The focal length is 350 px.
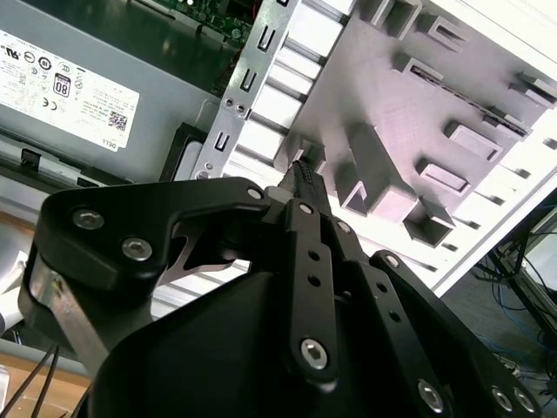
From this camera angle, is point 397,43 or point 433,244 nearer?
point 397,43

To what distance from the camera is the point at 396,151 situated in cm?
36.7

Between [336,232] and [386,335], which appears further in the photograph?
[336,232]

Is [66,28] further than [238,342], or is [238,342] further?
[66,28]

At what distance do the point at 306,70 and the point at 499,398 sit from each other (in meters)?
0.31

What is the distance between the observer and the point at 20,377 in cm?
80.4

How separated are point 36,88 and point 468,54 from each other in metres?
0.34

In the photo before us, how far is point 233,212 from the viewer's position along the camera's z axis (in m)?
0.11

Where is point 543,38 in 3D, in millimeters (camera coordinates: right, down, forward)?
(242, -152, 311)

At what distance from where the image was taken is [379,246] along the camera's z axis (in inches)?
17.45

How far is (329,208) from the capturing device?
14.0 cm

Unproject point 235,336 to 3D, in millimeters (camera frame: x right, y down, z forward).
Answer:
(-9, 27, 70)

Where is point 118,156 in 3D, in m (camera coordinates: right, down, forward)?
(-0.100, -0.032, 0.217)

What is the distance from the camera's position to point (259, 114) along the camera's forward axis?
0.36 meters

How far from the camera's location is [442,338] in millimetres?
97

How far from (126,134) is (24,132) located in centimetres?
6.4

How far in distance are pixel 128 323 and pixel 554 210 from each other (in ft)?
4.44

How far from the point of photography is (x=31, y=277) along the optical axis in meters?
0.08

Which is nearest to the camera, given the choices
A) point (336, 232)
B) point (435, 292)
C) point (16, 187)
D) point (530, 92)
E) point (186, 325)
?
point (186, 325)

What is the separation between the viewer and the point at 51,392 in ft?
2.69

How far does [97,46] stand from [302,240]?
0.17 metres

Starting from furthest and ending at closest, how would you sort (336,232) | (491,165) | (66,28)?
(491,165) > (66,28) > (336,232)

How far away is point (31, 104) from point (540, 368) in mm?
2426
